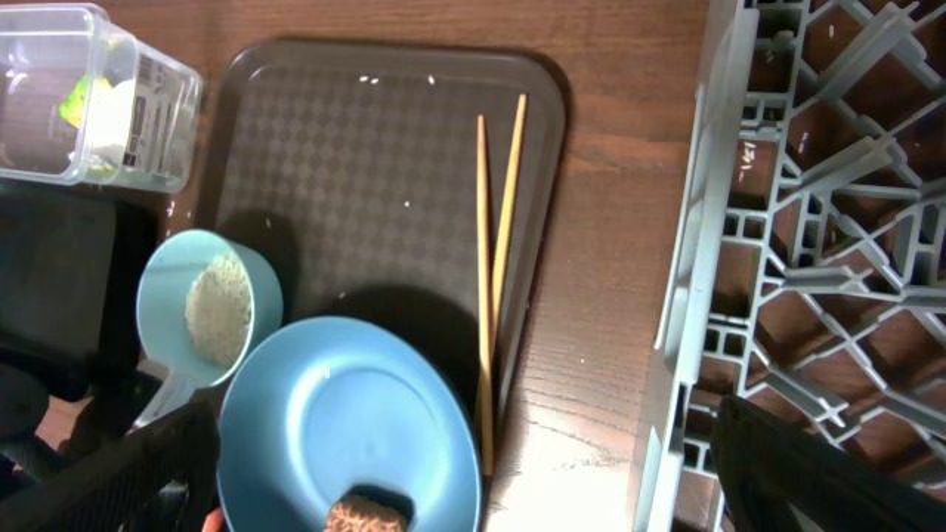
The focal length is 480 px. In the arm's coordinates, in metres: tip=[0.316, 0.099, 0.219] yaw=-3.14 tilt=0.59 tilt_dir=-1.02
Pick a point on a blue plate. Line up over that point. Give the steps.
Blue plate: pixel (343, 421)
Going straight down, the gripper lands at: (588, 341)
Offset right in the image ≈ -0.180 m
Offset up in the image ≈ -0.068 m
Image right, in the arm's axes = (cos(yaw), sin(yaw)) = (cos(-3.14), sin(-3.14)) = (-1.000, -0.002)
Image up, in the arm's axes = (-sin(yaw), cos(yaw)) = (0.002, -1.000)
Move = offset right * image right + offset up * image up = -0.180 * (-1.000, -0.002) + (-0.068) * (0.002, -1.000) = (0.180, 0.068) m
New position = tip + move = (0.316, 0.099) + (0.180, 0.068) = (0.496, 0.167) m
Length of the move = sqrt(0.180^2 + 0.068^2) = 0.192 m
Lined up before the move (within 0.02 m)? 0.192 >= 0.02, so no
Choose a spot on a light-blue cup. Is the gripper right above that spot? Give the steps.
Light-blue cup: pixel (195, 246)
Going straight down, the gripper lands at: (588, 341)
Offset right in the image ≈ -0.295 m
Offset up in the image ≈ 0.065 m
Image right, in the arm's axes = (cos(yaw), sin(yaw)) = (cos(-3.14), sin(-3.14)) = (-1.000, -0.002)
Image up, in the arm's axes = (-sin(yaw), cos(yaw)) = (0.002, -1.000)
Move = offset right * image right + offset up * image up = -0.295 * (-1.000, -0.002) + 0.065 * (0.002, -1.000) = (0.295, -0.064) m
New position = tip + move = (0.316, 0.099) + (0.295, -0.064) = (0.611, 0.035) m
Length of the move = sqrt(0.295^2 + (-0.064)^2) = 0.302 m
Lined up (within 0.02 m)? 0.302 >= 0.02, so no
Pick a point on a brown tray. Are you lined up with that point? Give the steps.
Brown tray: pixel (340, 179)
Going straight down, the gripper lands at: (588, 341)
Offset right in the image ≈ -0.187 m
Offset up in the image ≈ 0.118 m
Image right, in the arm's axes = (cos(yaw), sin(yaw)) = (cos(-3.14), sin(-3.14)) = (-1.000, -0.002)
Image up, in the arm's axes = (-sin(yaw), cos(yaw)) = (0.002, -1.000)
Move = offset right * image right + offset up * image up = -0.187 * (-1.000, -0.002) + 0.118 * (0.002, -1.000) = (0.187, -0.118) m
New position = tip + move = (0.316, 0.099) + (0.187, -0.118) = (0.503, -0.019) m
Length of the move = sqrt(0.187^2 + (-0.118)^2) = 0.221 m
Lined up (within 0.02 m)? 0.221 >= 0.02, so no
